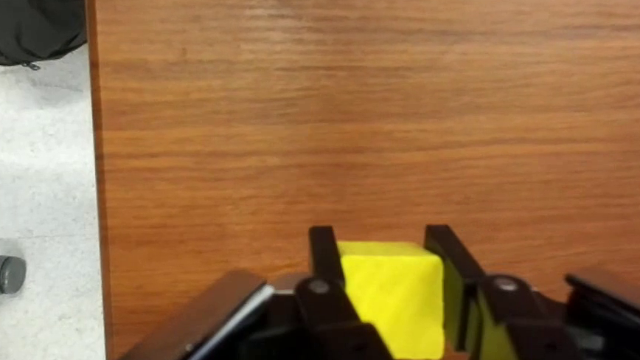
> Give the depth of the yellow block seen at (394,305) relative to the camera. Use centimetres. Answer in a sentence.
The z-distance from the camera to the yellow block seen at (394,305) is 14.8 centimetres.
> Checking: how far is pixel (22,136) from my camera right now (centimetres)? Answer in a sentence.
Looking through the camera, pixel (22,136) is about 93.3 centimetres away.
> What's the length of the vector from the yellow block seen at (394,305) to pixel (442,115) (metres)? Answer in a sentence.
The direct distance between the yellow block seen at (394,305) and pixel (442,115) works out to 0.100 metres.
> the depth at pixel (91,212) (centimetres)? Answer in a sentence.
Seen from the camera, pixel (91,212) lies at a depth of 94.0 centimetres.
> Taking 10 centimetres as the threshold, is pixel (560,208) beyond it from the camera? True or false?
True
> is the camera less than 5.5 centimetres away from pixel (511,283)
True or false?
False
